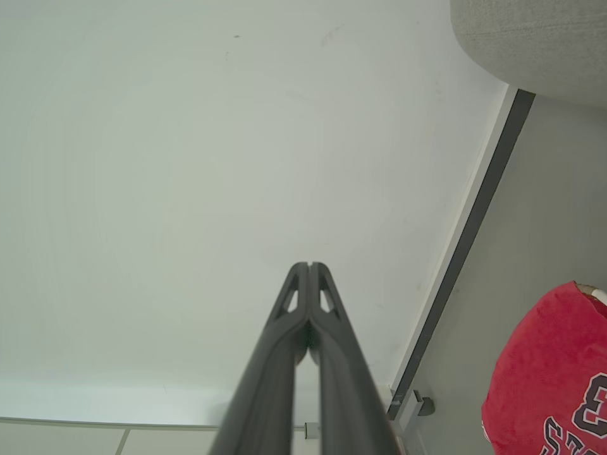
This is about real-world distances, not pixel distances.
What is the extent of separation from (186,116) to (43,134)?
0.29m

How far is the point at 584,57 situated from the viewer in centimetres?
20.9

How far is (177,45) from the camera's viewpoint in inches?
22.39

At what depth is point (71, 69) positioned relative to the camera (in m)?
0.58

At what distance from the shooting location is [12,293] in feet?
2.63

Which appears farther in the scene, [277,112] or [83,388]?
[83,388]

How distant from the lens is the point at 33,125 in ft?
2.02

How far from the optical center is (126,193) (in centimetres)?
69.0

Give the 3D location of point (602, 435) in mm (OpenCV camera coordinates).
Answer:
(361, 249, 326)

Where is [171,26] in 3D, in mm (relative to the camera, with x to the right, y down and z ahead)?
(-226, -344, 555)

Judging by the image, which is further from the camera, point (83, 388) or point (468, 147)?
point (83, 388)

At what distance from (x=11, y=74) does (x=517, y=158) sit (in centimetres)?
100.8

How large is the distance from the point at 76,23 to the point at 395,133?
60.5cm

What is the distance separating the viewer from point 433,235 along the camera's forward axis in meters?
0.78

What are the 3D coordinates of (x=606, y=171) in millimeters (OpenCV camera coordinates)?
(480, -90, 469)

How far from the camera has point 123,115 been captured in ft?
2.03

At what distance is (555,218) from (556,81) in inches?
15.58

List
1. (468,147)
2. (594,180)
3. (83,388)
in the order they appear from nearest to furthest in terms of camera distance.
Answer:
(594,180), (468,147), (83,388)

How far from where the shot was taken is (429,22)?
0.56 m

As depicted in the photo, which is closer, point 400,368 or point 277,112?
point 277,112

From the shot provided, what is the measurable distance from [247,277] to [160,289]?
23.2 centimetres

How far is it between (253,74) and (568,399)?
713 millimetres

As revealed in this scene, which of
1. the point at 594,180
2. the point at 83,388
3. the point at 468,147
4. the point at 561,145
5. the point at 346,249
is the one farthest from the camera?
the point at 83,388
